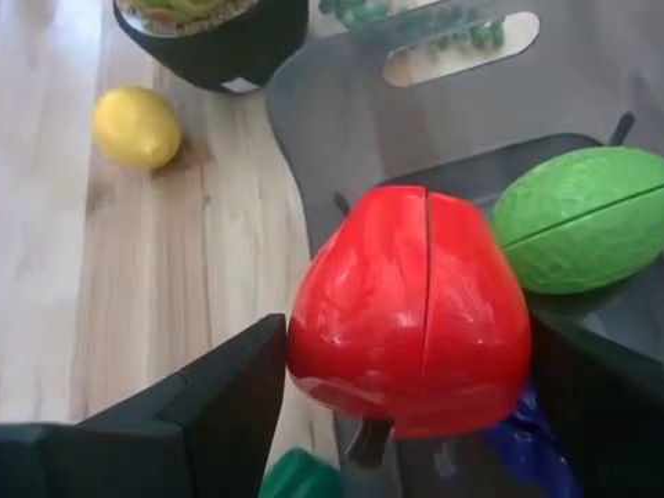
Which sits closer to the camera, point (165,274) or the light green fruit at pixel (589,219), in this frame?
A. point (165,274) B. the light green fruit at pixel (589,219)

B. the light green fruit at pixel (589,219)

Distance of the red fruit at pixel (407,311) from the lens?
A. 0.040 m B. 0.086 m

B. 0.086 m

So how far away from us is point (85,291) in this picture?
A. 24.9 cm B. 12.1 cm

A. 24.9 cm

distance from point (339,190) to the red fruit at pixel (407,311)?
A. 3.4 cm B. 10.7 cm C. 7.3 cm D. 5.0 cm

B. 10.7 cm

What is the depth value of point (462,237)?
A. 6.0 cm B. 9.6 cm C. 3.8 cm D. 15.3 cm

B. 9.6 cm

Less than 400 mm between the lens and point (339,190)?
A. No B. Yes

B. Yes

